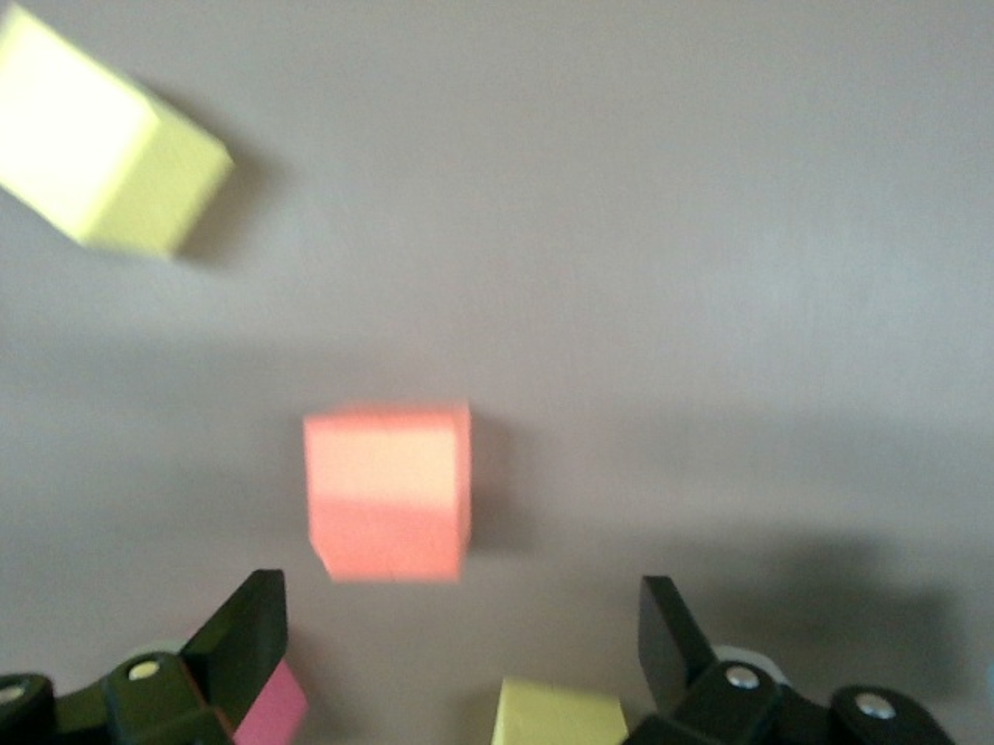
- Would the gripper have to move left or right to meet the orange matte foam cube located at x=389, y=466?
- Left, I think.
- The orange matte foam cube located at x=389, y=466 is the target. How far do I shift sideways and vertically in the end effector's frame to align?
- Move the gripper 3.3 cm to the left and 2.3 cm up.
